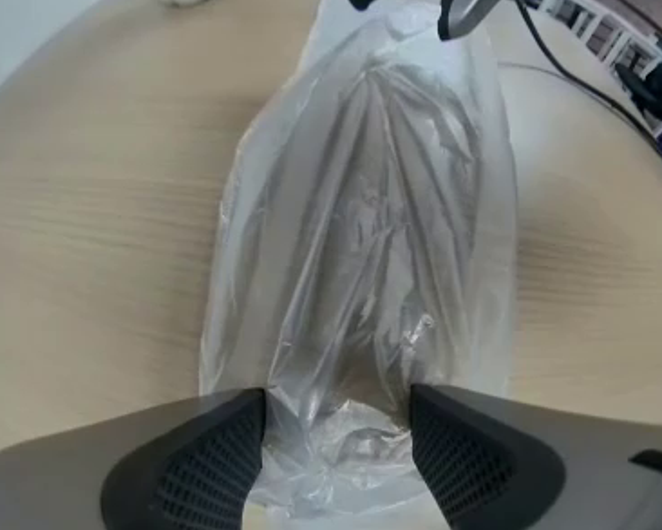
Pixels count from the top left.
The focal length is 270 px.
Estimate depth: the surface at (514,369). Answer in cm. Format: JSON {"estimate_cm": 11.4}
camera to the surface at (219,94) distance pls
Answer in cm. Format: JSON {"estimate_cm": 17.8}
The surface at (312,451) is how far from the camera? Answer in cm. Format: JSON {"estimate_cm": 8.9}
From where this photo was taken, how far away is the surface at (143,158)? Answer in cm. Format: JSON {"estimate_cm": 15.2}
